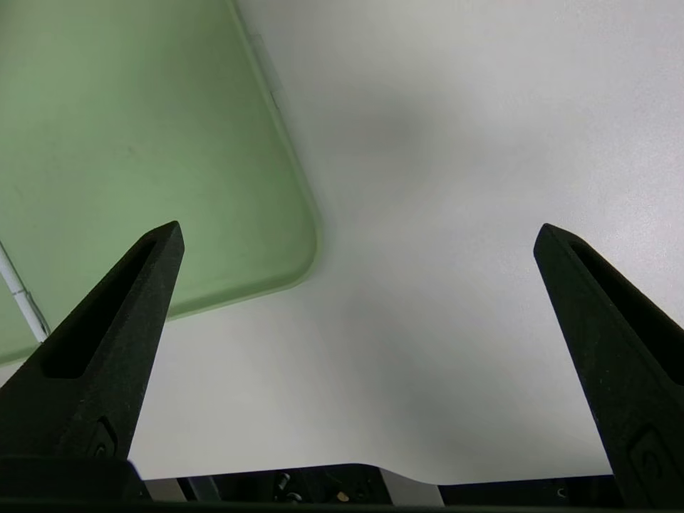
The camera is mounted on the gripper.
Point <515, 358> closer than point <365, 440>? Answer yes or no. yes
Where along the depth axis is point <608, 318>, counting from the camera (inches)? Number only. 3.5
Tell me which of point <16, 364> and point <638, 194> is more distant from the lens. point <16, 364>
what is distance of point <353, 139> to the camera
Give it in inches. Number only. 10.0
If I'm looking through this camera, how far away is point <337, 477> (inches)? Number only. 17.6
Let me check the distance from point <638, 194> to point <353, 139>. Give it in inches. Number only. 5.6
